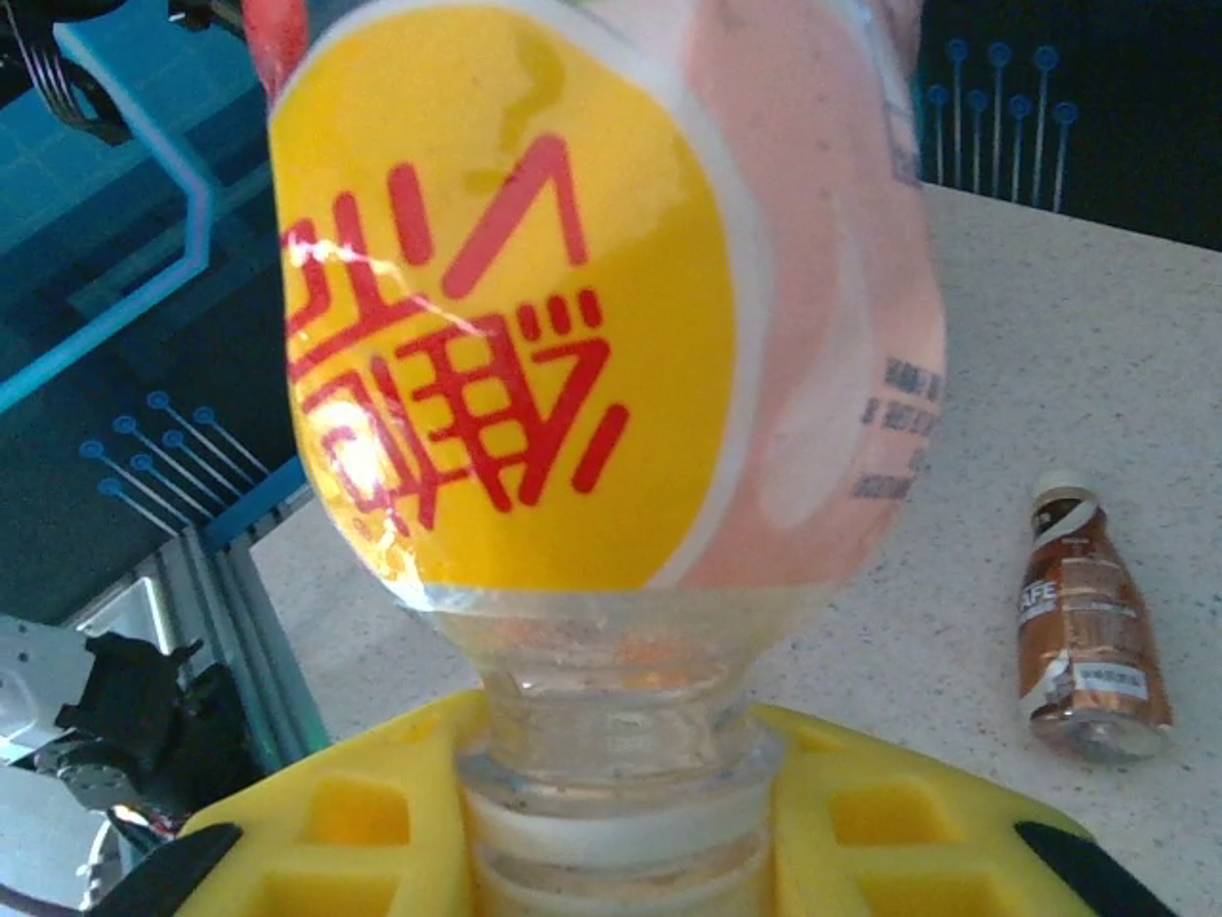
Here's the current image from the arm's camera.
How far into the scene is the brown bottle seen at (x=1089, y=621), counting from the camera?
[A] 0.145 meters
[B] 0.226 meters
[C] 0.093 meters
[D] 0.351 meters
D
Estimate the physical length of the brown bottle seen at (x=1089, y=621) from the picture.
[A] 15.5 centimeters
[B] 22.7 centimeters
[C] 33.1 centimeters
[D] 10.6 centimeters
A
